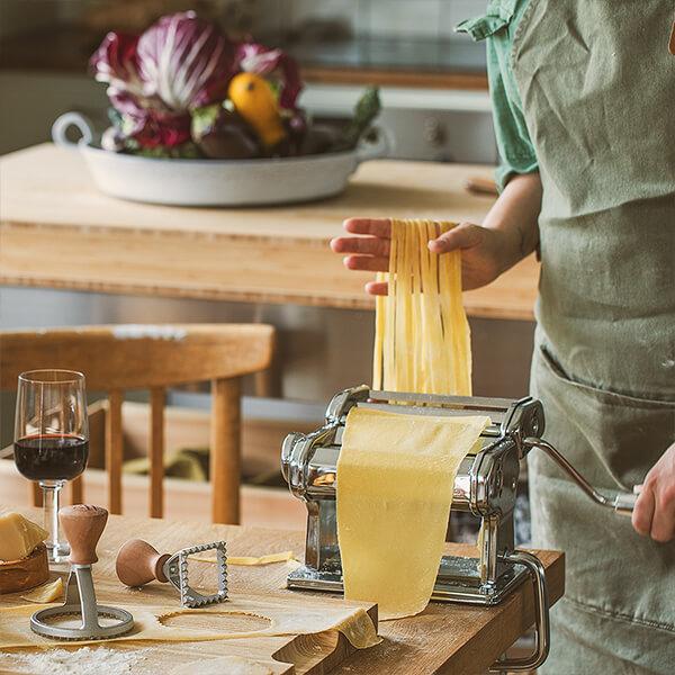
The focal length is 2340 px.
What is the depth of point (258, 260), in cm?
306.0
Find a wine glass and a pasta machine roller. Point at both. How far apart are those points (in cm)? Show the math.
Wine glass: pixel (52, 439), depth ≈ 214.1 cm
Pasta machine roller: pixel (467, 496), depth ≈ 198.7 cm
Gap in the image plane ≈ 37.4 cm
Depth gap = 214.1 − 198.7 = 15.4 cm
Distance = √(gap in the image plane² + depth gap²) = √(37.4² + 15.4²) = 40.4 cm
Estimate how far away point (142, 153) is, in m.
3.214
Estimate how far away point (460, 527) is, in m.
3.237
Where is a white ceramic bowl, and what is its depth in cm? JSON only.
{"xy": [217, 173], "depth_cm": 315.6}
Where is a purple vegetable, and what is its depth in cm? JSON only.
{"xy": [164, 75], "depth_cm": 317.9}
